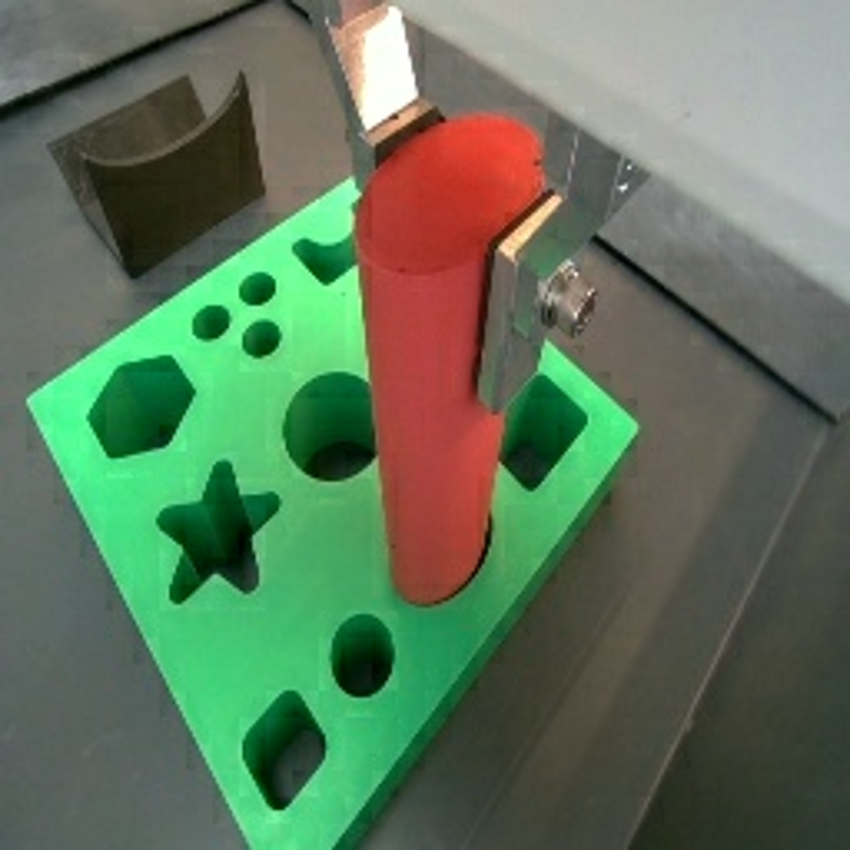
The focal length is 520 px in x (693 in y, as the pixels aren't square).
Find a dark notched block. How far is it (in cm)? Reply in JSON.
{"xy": [151, 174], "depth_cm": 35.7}
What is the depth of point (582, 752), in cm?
24.7
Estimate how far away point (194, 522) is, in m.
0.253
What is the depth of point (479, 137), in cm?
13.2
